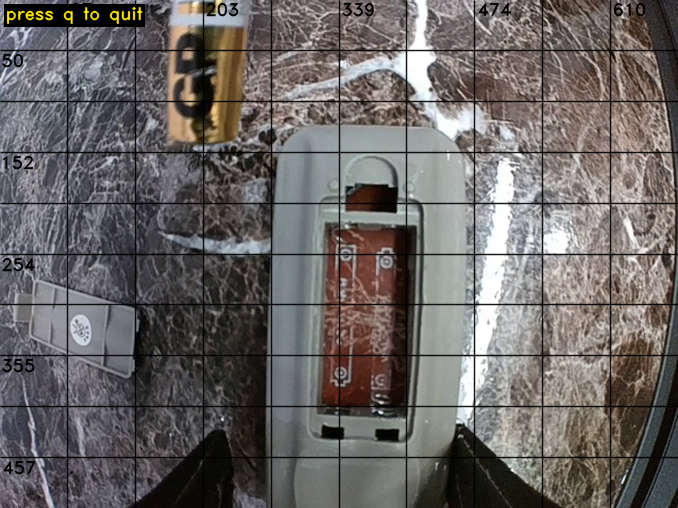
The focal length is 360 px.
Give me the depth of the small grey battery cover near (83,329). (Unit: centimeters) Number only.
10.5
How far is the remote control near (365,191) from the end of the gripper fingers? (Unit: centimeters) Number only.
7.0
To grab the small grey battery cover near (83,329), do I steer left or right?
left
